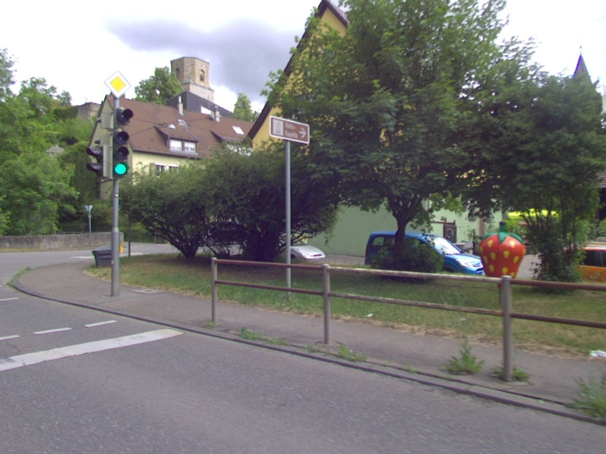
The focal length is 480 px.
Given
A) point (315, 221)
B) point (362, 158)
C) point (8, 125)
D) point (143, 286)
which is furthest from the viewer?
point (8, 125)

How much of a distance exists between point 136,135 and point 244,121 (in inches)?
1119

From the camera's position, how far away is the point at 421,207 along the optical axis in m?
11.4

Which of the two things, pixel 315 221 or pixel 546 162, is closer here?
pixel 546 162

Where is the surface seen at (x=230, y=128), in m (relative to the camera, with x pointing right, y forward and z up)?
(-8.61, 56.84, 11.36)

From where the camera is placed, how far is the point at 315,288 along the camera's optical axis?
10.4 meters

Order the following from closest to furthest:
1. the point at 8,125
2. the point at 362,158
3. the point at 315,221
the point at 362,158 < the point at 315,221 < the point at 8,125

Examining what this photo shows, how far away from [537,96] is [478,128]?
1.16 meters

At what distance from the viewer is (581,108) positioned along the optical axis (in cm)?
821

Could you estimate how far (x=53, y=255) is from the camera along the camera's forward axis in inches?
1074

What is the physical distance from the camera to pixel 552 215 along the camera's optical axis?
9304 mm

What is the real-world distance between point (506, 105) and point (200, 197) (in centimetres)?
814

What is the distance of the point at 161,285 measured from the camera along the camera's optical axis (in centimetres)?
1108

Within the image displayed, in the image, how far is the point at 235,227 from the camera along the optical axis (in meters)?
15.9

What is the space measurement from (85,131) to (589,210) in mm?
63379

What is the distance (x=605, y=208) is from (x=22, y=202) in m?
32.6

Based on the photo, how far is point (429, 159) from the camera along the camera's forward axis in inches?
376

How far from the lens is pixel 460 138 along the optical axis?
958cm

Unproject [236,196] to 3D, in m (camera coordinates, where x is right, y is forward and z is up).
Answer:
(-1.79, 12.98, 0.79)

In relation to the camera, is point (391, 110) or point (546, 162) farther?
point (391, 110)

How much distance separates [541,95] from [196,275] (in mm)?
9547

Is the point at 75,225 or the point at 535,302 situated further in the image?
the point at 75,225

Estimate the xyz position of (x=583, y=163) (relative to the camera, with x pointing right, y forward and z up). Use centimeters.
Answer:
(471, 829, 104)
